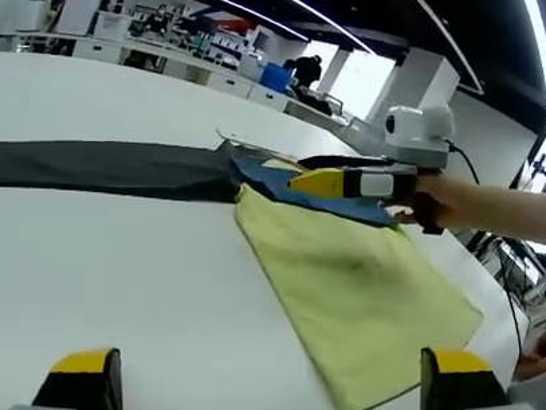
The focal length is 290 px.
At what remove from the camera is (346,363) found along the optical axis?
173 millimetres

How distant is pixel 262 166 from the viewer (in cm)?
41.6

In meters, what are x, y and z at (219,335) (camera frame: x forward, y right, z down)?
(0.156, -0.032, 0.078)

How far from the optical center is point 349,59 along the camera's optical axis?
5.52 metres

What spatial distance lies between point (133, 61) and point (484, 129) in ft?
18.82

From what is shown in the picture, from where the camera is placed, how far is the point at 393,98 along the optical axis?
393.7 centimetres

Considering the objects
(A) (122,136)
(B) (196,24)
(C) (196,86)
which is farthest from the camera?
(B) (196,24)

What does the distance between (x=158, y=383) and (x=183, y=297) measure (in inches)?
2.50

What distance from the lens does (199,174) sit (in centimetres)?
32.0

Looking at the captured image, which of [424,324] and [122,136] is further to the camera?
[122,136]

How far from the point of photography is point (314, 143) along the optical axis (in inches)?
33.28

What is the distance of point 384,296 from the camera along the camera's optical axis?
272mm

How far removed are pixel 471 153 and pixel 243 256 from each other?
503.9 centimetres

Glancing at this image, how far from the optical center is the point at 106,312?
13.1cm

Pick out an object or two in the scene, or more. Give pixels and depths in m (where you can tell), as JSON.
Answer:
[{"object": "folded yellow garment", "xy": [362, 292], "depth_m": 0.262}, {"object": "broad white table", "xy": [27, 307]}, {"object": "bright window", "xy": [360, 78]}]

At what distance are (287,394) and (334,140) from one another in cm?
111.3

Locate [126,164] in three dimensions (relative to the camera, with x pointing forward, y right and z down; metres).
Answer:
(0.273, -0.156, -0.046)

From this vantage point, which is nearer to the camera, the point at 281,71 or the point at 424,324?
the point at 424,324
